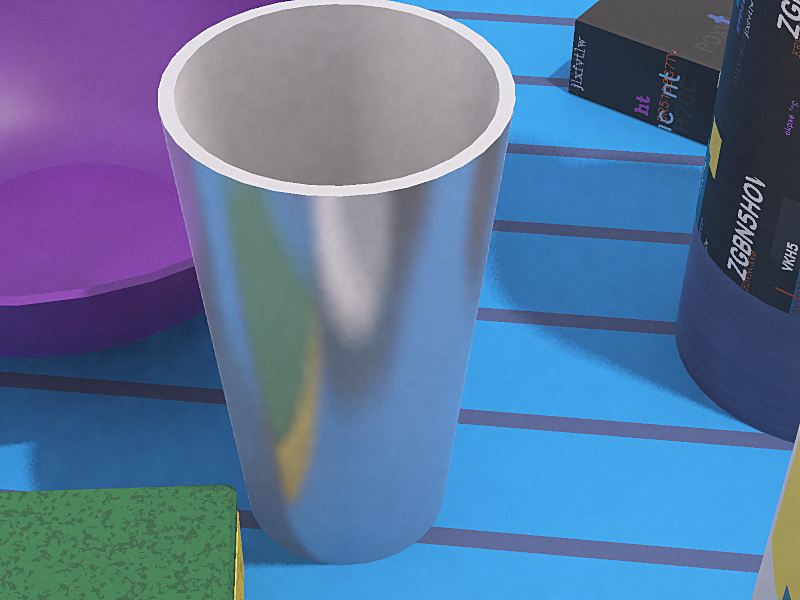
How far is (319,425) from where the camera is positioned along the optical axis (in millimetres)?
299

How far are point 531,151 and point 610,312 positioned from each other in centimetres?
7.7

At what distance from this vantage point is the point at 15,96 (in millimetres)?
450

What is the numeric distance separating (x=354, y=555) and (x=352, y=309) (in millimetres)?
83

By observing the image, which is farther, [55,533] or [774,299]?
[774,299]

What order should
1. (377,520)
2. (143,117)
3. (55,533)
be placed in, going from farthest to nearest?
(143,117) → (377,520) → (55,533)

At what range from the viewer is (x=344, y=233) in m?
0.259

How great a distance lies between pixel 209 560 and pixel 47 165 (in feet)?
0.611

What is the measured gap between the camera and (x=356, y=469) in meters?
0.310

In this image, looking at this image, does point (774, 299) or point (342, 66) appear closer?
point (342, 66)

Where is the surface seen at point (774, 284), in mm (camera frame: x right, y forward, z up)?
(88, 341, 4)

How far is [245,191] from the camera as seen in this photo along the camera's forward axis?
0.842 feet

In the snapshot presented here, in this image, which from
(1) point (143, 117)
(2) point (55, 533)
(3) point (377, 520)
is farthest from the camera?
(1) point (143, 117)

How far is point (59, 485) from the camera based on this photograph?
354 millimetres

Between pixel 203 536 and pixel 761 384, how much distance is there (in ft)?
0.476

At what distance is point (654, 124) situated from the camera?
468mm

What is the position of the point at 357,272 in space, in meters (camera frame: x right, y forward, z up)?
(-0.008, 0.267, 0.005)

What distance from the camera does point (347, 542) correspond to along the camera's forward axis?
1.082 ft

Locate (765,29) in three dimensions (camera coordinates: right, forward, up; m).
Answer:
(0.078, 0.312, 0.058)

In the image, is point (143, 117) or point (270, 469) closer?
point (270, 469)

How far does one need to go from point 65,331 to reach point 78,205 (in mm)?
101

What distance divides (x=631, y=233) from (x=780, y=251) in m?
0.096

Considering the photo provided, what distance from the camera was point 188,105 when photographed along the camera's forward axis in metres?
0.287
